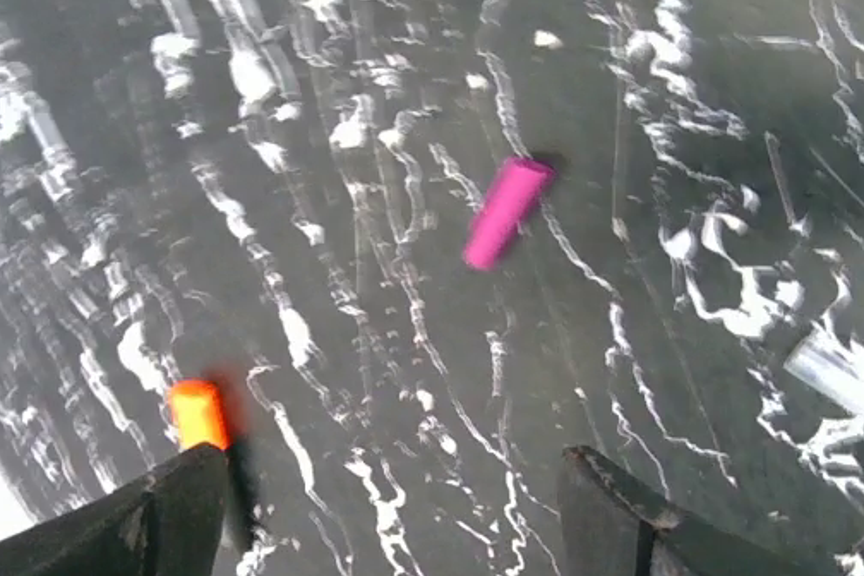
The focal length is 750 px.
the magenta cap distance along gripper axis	114 millimeters
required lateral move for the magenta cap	right
